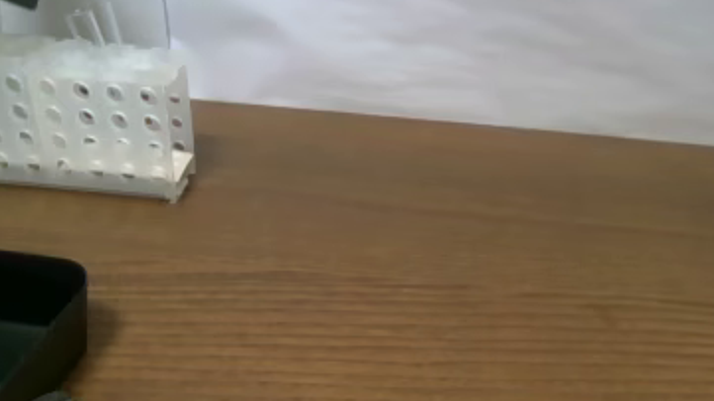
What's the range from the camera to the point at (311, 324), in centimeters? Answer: 37 centimeters
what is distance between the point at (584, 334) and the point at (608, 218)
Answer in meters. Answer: 0.15 meters
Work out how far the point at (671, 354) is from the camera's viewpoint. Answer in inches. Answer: 14 inches
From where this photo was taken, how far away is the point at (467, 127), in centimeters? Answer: 62 centimeters
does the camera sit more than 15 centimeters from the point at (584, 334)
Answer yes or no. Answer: Yes
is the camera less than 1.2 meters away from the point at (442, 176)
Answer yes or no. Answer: Yes
